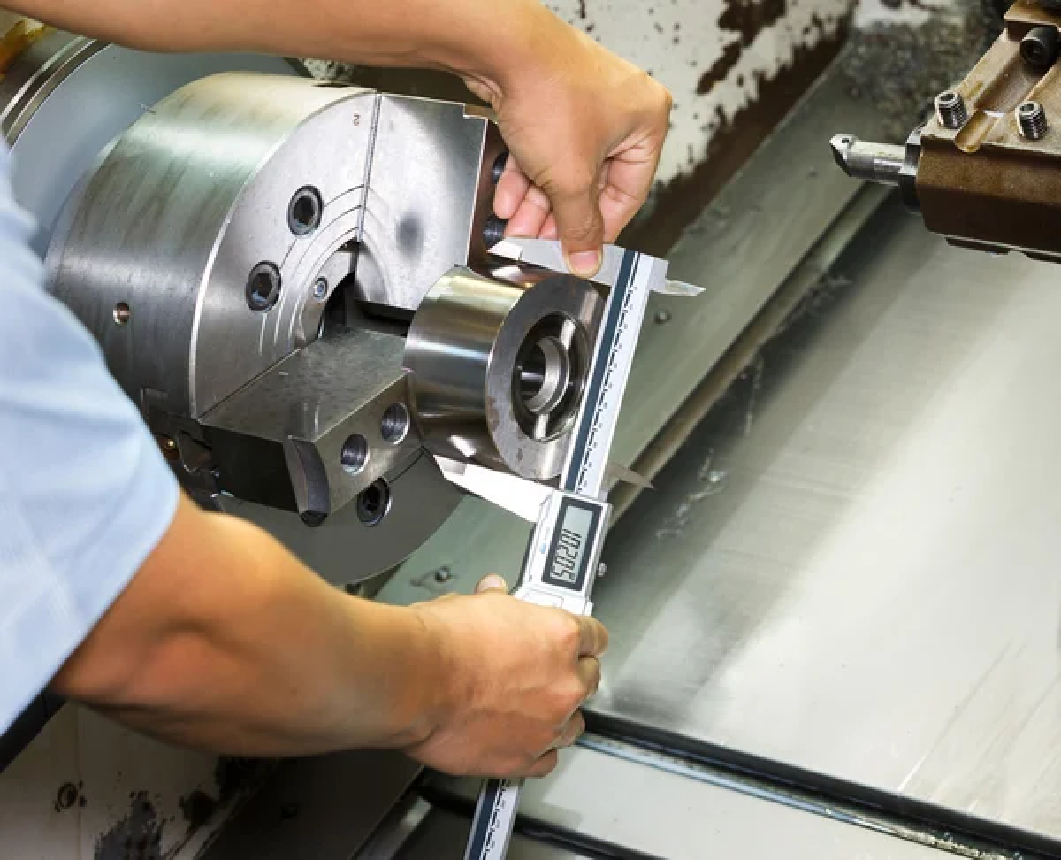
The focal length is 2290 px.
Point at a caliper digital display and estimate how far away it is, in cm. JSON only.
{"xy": [572, 545], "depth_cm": 116.3}
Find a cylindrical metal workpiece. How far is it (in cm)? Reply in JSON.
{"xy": [503, 365], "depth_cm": 112.2}
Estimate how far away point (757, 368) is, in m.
1.519
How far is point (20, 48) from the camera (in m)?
1.132
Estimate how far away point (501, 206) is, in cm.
118.5
